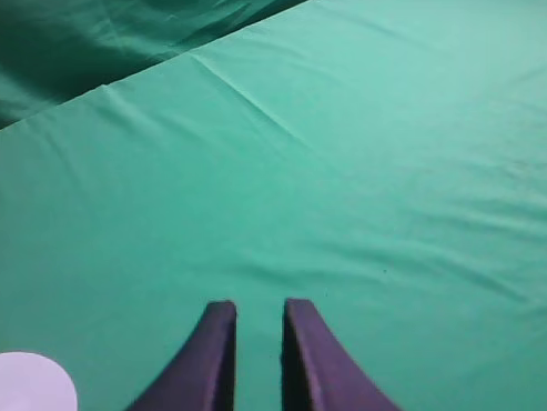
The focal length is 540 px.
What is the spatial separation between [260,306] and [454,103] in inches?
12.75

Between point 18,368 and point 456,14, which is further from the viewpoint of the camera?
point 456,14

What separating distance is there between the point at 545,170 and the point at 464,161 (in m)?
0.07

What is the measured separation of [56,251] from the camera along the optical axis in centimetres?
51.0

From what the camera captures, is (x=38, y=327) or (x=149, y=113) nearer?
(x=38, y=327)

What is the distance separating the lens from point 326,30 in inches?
29.75

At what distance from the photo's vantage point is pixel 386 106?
612mm

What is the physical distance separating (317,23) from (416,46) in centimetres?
15.1

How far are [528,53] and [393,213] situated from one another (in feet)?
1.01

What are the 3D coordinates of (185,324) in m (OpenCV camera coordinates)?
(-0.070, 0.095, 0.435)

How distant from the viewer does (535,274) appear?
43.2 centimetres

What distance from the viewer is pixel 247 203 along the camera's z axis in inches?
20.75

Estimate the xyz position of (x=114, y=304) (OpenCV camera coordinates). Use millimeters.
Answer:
(-134, 84, 457)

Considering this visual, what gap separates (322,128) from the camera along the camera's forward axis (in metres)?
0.60

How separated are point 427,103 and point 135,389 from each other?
0.42m

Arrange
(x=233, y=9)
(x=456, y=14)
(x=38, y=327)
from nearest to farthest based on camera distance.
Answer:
1. (x=38, y=327)
2. (x=456, y=14)
3. (x=233, y=9)

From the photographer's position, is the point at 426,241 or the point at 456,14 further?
the point at 456,14

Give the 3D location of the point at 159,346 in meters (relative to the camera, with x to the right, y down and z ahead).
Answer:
(-0.089, 0.109, 0.424)

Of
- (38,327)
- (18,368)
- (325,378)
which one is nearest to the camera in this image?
(325,378)

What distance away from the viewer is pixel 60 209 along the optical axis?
55.2 centimetres

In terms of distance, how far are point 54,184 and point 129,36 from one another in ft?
0.87

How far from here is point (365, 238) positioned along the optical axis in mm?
478

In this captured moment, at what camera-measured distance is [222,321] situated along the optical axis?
0.342ft
